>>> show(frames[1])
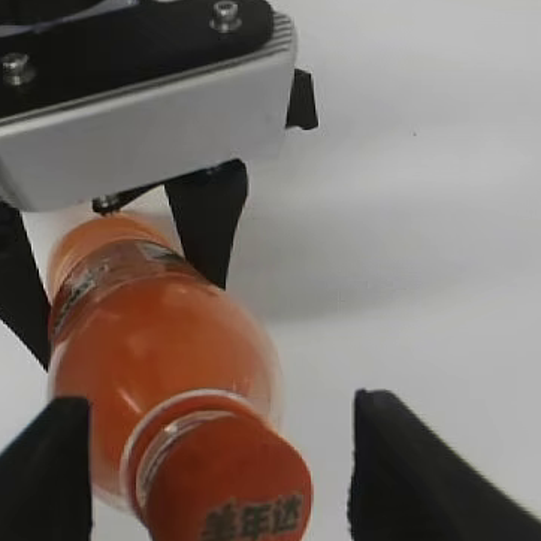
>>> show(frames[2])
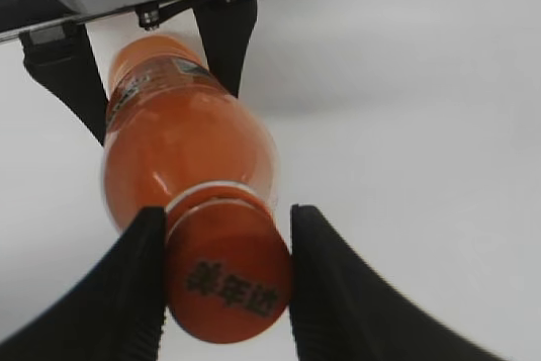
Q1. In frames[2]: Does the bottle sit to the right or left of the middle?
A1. left

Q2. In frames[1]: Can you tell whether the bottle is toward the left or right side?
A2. left

